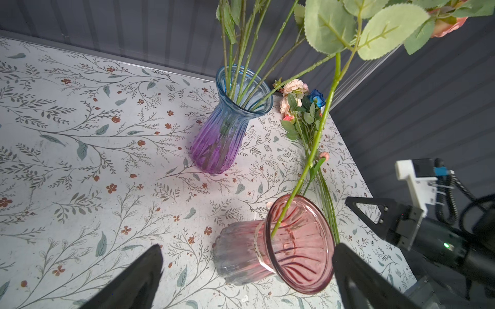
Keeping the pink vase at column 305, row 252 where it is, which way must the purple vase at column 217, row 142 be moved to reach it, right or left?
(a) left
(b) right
(b)
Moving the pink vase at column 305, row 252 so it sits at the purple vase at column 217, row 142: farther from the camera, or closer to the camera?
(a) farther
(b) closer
(a)
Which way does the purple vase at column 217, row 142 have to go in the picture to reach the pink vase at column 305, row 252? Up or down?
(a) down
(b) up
(a)
